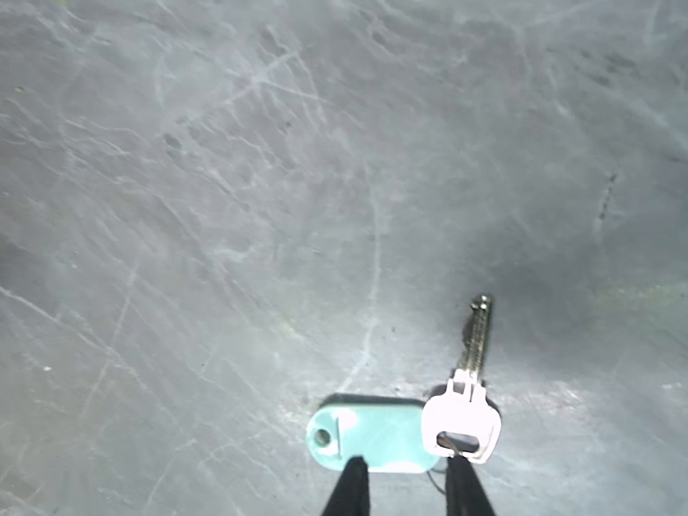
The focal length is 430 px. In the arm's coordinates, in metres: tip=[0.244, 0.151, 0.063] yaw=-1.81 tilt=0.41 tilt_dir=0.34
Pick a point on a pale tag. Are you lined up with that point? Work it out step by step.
Pale tag: at (378, 436)
Spot straight below the gripper: (446, 378)
Error right in the picture: about -0.023 m
Error up in the picture: about -0.021 m
Picture right, in the arm's axes = (cos(yaw), sin(yaw)) = (cos(-1.81), sin(-1.81)) = (-0.237, -0.972)
Picture up, in the arm's axes = (-sin(yaw), cos(yaw)) = (0.972, -0.237)
Move = error right * picture right + error up * picture up = -0.023 * (-0.237, -0.972) + (-0.021) * (0.972, -0.237) = (-0.015, 0.027) m
Target = tip + move = (0.244, 0.151) + (-0.015, 0.027) = (0.229, 0.178) m
Length of the move = sqrt((-0.015)^2 + 0.027^2) = 0.031 m
Lined up (within 0.02 m)? 0.031 >= 0.02, so no
